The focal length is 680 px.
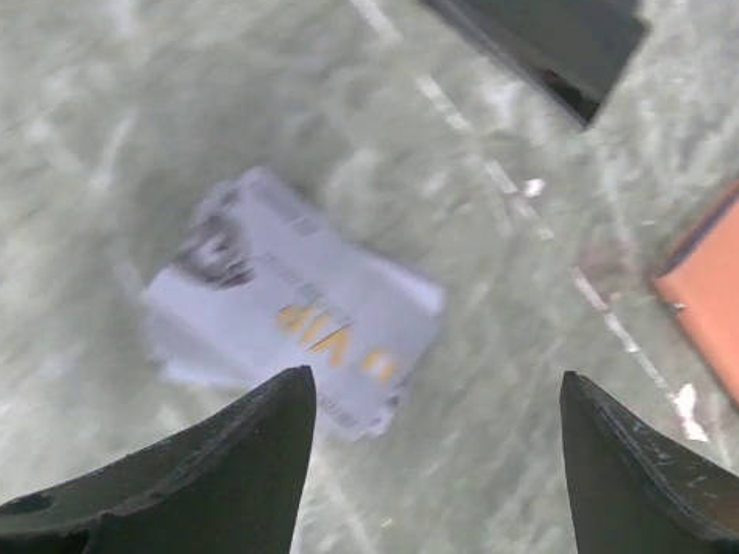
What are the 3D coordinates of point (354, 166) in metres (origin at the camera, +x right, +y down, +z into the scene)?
(-0.004, -0.039, 0.247)

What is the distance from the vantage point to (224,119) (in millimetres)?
234

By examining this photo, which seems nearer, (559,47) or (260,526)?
(260,526)

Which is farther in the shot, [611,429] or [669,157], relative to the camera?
[669,157]

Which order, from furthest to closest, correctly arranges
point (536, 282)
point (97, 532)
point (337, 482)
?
point (536, 282), point (337, 482), point (97, 532)

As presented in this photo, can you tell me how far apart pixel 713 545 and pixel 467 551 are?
0.228 metres

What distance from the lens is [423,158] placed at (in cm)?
25.4

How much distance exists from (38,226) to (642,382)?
24.0 cm

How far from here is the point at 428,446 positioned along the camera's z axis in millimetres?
259

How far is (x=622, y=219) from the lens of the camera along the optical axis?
0.922 feet

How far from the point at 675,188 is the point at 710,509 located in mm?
249

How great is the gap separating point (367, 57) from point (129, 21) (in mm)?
77

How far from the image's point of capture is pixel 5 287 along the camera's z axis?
0.218 m

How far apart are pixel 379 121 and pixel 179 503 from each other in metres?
0.189

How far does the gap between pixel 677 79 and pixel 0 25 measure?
253 millimetres

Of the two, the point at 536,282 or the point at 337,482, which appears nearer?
the point at 337,482

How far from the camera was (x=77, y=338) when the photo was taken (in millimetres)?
224

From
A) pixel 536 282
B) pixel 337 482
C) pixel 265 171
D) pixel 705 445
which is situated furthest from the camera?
pixel 705 445

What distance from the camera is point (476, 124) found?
0.852 ft

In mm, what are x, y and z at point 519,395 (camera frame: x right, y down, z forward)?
(62, 48, 270)

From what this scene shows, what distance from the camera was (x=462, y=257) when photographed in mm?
260

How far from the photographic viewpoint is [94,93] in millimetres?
223

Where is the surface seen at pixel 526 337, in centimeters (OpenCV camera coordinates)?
(6.5, 2.5, 27.0)
